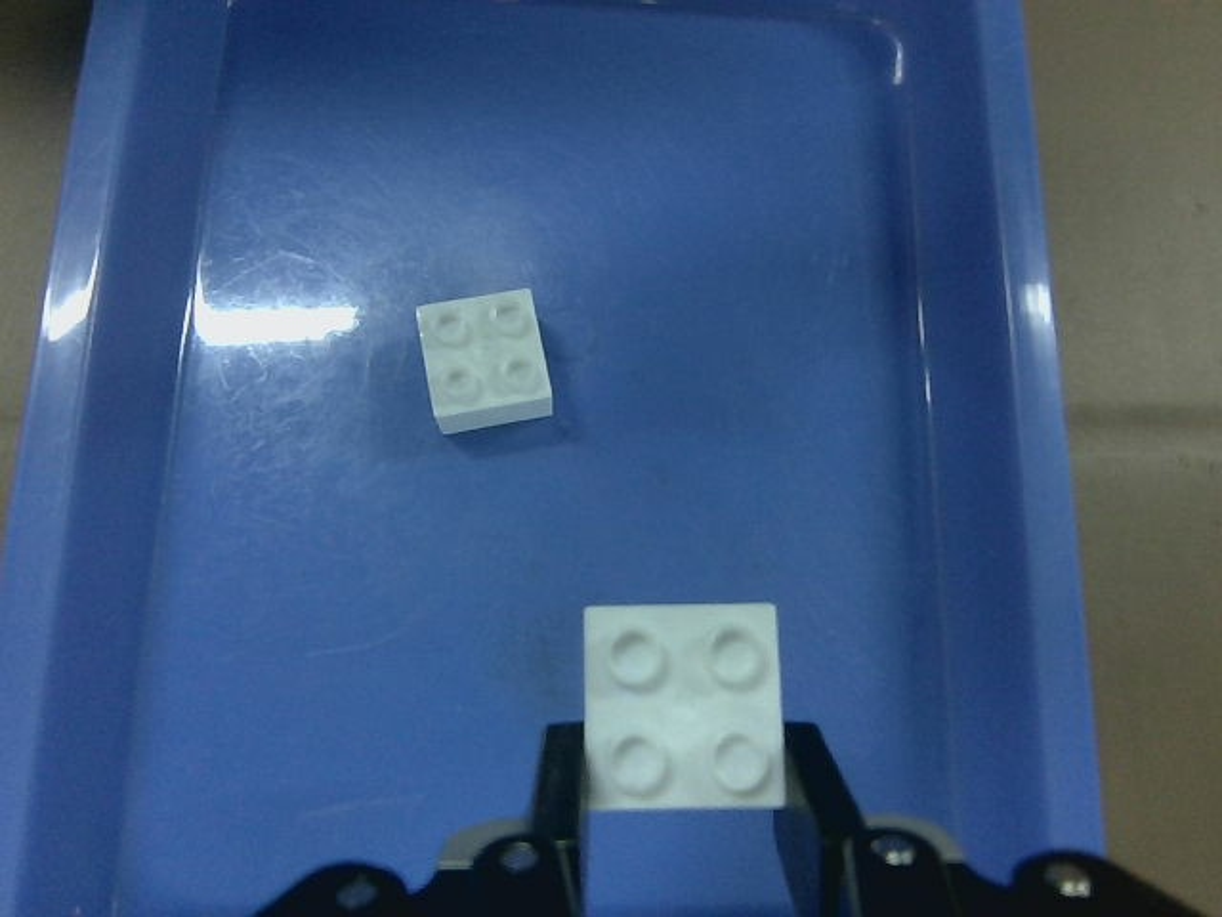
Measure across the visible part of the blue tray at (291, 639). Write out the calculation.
True size ≈ 26.1 cm
Edge pixels: (21, 458), (1064, 458)
Apparent size = 1064 − 21 = 1043 px
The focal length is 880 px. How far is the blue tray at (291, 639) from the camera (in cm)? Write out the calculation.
Depth = focal length × true size ÷ apparent size = 880 × 26.1 ÷ 1043 = 22.0 cm
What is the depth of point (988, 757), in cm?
23.3
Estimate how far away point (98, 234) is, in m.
0.227
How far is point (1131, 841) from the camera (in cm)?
24.1
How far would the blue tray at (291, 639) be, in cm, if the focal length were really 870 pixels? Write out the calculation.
Depth = focal length × true size ÷ apparent size = 870 × 26.1 ÷ 1043 = 21.8 cm
